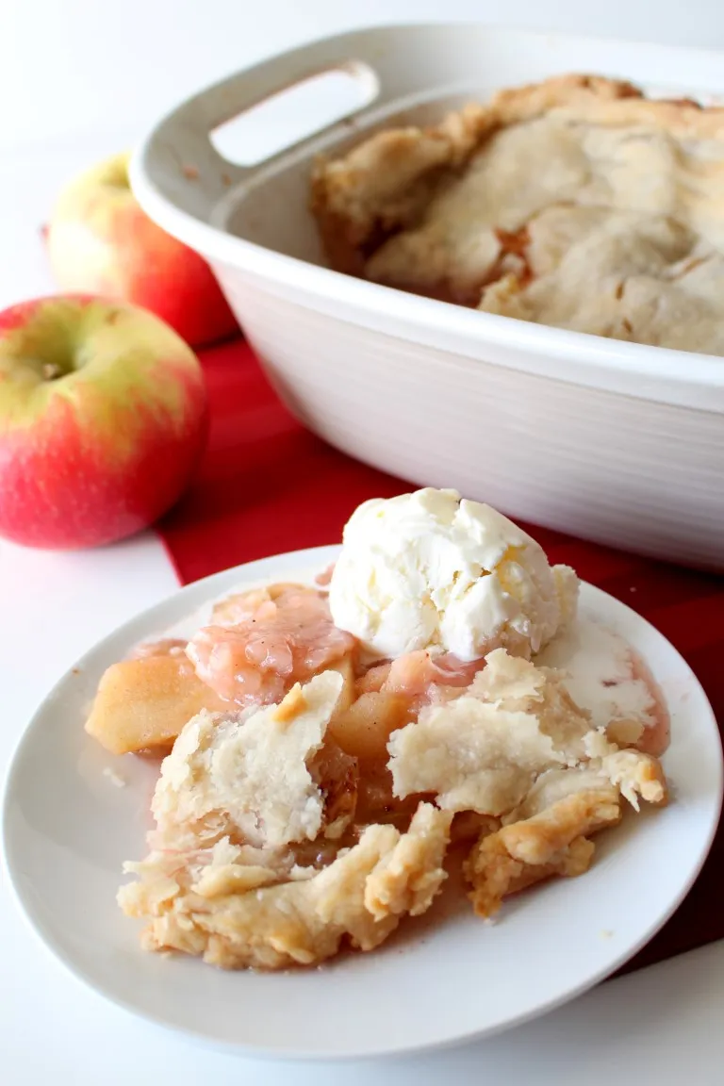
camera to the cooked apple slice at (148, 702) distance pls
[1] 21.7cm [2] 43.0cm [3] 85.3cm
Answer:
2
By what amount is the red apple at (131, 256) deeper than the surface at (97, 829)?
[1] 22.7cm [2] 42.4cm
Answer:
1
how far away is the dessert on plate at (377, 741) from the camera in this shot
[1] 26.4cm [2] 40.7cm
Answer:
2
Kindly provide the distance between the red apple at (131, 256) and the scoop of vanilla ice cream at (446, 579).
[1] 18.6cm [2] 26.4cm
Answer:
2
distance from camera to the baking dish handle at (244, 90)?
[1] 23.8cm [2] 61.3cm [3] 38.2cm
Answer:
2
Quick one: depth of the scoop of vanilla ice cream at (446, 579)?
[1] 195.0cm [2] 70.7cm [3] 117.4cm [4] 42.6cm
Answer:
4
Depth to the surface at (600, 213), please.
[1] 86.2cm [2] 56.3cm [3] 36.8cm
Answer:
2
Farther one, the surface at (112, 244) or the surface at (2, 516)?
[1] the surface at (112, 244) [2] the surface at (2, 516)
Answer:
1
